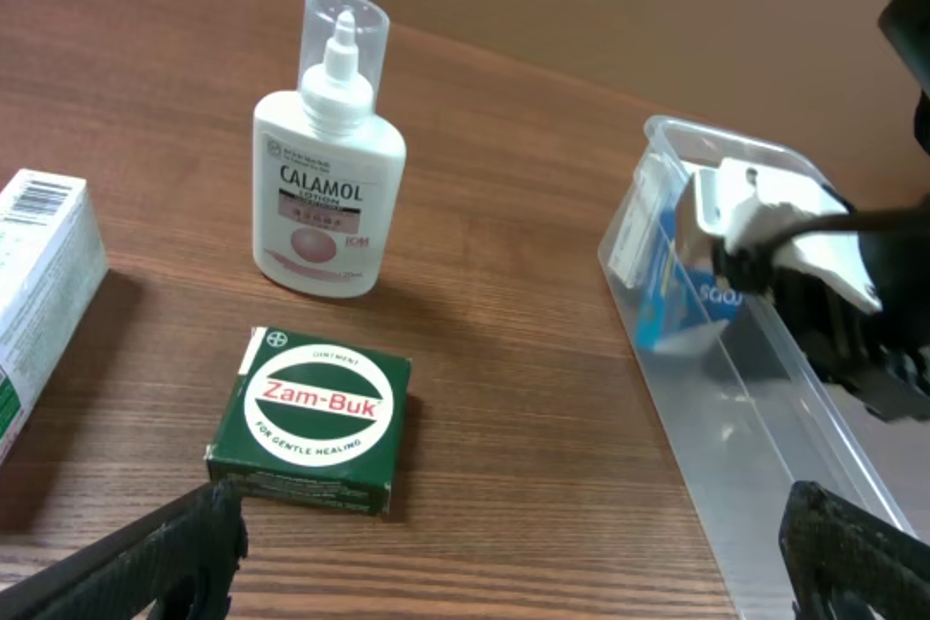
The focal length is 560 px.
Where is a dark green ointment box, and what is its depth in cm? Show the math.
Location: (302, 448)
Edge pixels: (228, 405), (399, 434)
Apparent size = √((399 - 228)² + (434 - 405)²) = 173 px
Physical size ≈ 6.4 cm
Distance = focal length × physical size / apparent size = 560 × 6.4 / 173 = 20.7 cm
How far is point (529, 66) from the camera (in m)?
0.578
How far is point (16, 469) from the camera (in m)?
0.192
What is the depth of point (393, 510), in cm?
22.7
